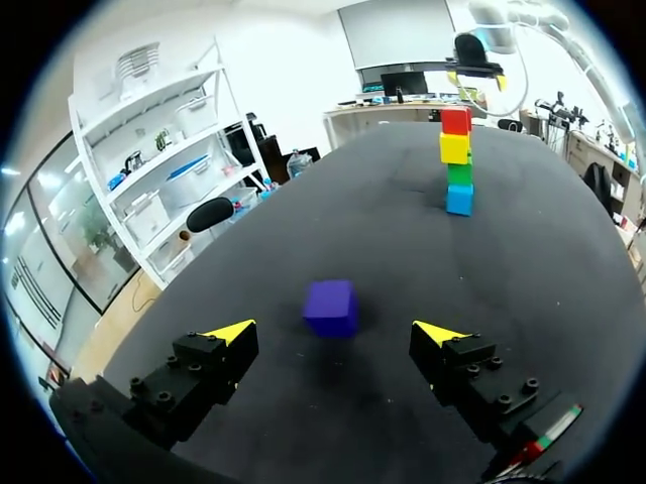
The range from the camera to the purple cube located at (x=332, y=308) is 136 mm.
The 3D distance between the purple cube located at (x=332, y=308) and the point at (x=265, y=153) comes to 1898 mm.
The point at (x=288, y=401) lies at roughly 114 mm from the camera.
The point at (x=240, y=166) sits 1544 mm from the camera.
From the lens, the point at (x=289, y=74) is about 1974 mm away.
